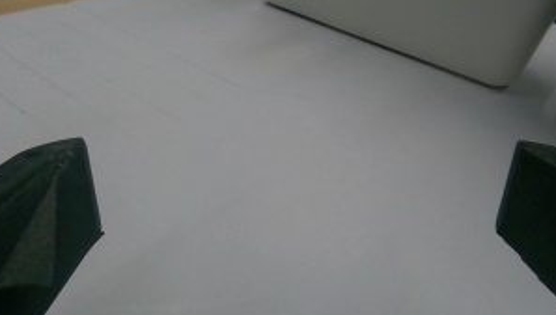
The depth of pixel <172, 81> is 299 millimeters.
The z-distance from the camera to the white box at pixel <431, 6> is 338 millimeters.
From the white box at pixel <431, 6> to pixel <291, 310> it is 283 millimeters.
